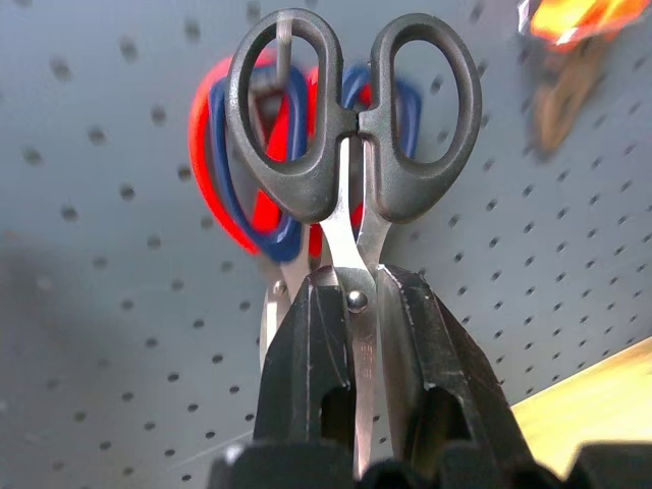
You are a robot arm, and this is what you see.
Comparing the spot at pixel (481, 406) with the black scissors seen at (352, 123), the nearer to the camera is the spot at pixel (481, 406).
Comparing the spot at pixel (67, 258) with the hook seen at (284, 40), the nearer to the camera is the hook seen at (284, 40).
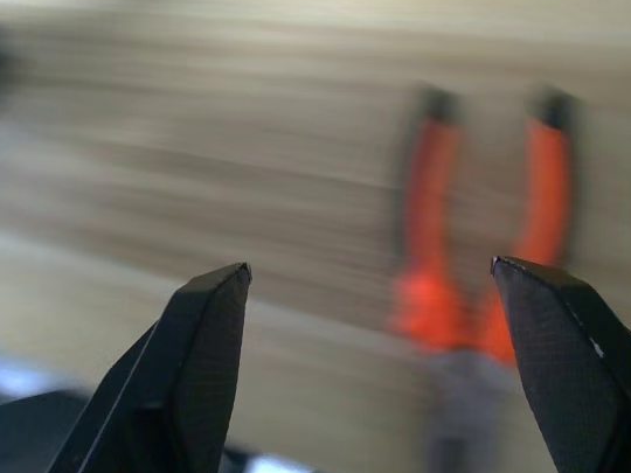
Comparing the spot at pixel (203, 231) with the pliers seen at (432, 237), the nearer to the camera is the pliers seen at (432, 237).
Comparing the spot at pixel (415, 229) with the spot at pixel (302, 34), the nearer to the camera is the spot at pixel (415, 229).
